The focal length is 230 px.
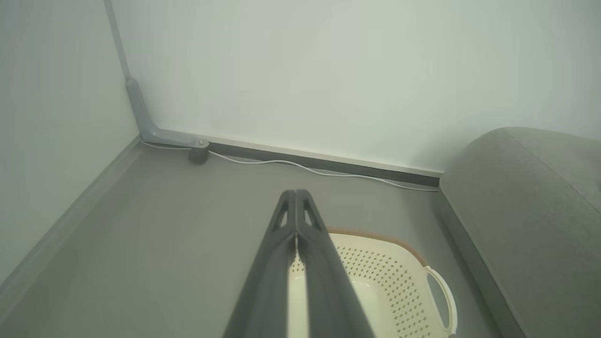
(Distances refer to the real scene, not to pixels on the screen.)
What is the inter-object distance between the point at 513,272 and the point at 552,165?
0.769 feet

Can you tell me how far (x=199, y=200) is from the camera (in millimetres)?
678

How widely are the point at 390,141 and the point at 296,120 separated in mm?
332

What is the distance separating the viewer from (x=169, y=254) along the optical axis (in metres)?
0.545

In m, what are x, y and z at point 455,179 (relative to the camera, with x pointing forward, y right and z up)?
(0.660, 0.448, -0.001)

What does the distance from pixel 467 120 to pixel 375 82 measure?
34.1 centimetres

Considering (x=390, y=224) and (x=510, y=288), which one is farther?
(x=390, y=224)

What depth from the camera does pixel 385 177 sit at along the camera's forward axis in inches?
35.18

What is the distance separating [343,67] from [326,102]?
11.1 cm

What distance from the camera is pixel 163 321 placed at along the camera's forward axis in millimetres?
441

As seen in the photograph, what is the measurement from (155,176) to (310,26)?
0.630 meters

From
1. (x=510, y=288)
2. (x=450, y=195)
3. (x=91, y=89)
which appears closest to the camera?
(x=510, y=288)

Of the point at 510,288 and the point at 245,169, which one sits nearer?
the point at 510,288

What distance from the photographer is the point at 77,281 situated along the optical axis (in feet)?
1.523

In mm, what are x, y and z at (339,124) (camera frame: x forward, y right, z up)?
(756, 124, 180)

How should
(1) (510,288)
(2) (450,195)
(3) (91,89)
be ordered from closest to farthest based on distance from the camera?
(1) (510,288)
(3) (91,89)
(2) (450,195)

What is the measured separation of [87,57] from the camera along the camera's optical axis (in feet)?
1.606

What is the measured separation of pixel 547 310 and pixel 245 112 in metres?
0.844

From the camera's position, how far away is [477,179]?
587 millimetres

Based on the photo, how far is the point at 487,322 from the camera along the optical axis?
0.537 m

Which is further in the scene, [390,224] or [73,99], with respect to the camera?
[390,224]

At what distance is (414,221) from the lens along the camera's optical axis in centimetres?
75.8

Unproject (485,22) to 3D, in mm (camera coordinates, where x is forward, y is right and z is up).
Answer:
(537, 452, 385)
